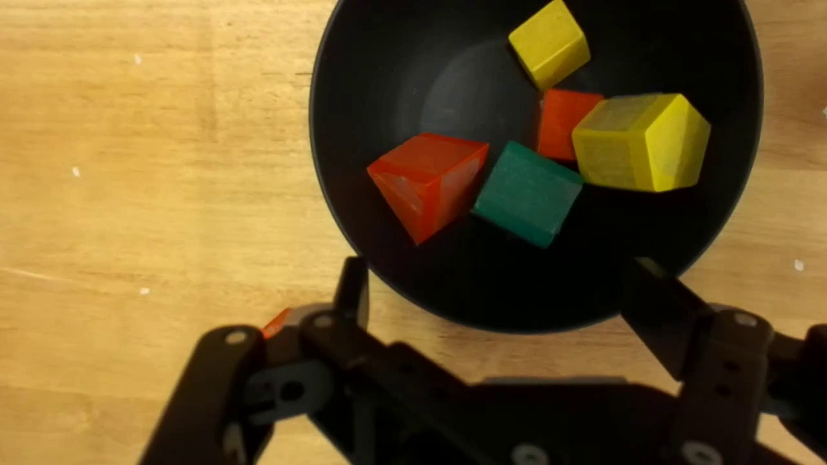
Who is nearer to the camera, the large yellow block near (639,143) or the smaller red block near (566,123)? The large yellow block is closest.
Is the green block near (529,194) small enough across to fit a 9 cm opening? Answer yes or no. Yes
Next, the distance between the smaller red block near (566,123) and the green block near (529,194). About 4.0 cm.
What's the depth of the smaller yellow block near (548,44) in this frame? Somewhere near 21.7 cm.
